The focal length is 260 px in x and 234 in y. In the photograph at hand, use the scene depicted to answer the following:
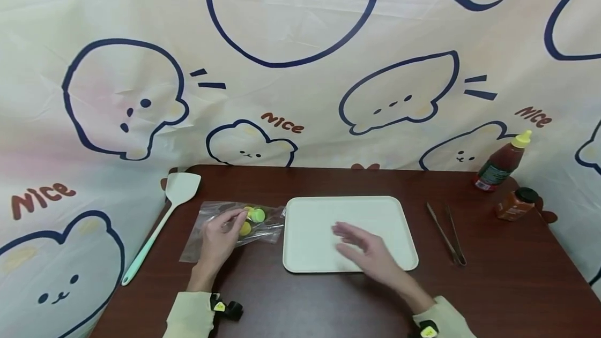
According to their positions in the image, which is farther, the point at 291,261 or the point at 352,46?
the point at 291,261

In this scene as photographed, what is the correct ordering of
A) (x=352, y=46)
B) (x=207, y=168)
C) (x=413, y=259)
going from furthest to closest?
(x=207, y=168)
(x=413, y=259)
(x=352, y=46)

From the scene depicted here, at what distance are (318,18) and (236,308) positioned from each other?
58.8 centimetres

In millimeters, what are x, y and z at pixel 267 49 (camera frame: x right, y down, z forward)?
(-61, -244, 472)

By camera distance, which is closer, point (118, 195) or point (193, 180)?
point (118, 195)

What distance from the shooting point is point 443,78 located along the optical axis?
552mm

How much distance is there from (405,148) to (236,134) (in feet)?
1.530

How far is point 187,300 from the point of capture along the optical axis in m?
0.458

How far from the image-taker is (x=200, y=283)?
47.9 cm

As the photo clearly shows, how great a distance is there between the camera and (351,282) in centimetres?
53.5

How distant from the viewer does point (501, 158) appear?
2.060ft

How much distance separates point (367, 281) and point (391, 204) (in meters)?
0.220

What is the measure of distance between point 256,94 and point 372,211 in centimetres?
41.9

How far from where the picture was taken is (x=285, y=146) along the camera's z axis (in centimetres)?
69.3

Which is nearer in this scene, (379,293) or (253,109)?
(379,293)

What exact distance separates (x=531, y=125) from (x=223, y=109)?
77.1 centimetres

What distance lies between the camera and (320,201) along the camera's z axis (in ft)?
2.202

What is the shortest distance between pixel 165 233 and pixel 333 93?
1.777ft

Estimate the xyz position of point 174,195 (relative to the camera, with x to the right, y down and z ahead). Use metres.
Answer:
(-0.334, 0.079, 0.700)

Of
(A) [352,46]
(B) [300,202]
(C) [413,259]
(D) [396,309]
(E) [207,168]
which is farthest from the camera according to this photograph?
(E) [207,168]

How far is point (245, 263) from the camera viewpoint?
0.578m

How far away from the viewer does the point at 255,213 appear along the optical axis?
0.631 metres

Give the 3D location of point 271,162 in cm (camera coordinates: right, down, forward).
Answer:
(-8.9, -2.3, 78.3)
